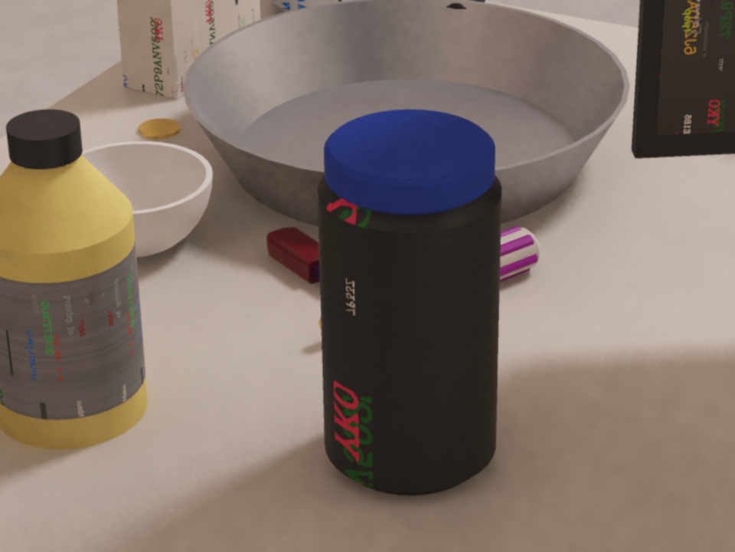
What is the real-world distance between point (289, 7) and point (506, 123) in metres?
0.212

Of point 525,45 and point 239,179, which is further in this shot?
point 525,45

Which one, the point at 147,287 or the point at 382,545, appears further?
the point at 147,287

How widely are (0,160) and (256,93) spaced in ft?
0.492

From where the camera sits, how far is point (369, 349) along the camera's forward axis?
781mm

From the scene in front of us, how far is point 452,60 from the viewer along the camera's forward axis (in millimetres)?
1172

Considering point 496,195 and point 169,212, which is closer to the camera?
point 496,195

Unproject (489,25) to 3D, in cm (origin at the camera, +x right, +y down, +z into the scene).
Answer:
(7.1, -14.6, 116.5)

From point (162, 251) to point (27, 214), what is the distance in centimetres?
19.2

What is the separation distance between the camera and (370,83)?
1.170 metres

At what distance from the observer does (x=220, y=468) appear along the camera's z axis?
0.836 metres

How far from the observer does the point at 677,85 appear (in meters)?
0.878

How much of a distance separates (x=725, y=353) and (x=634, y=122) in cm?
11.5

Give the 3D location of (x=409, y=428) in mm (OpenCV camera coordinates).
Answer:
(17, 61, 794)

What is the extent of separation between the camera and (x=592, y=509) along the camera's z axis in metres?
0.807

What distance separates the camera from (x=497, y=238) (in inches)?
30.66

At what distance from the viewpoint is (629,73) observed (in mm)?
1189

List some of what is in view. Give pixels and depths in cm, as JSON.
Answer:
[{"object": "plug", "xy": [295, 252], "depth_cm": 97.3}, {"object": "coin", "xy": [159, 128], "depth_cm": 112.5}]
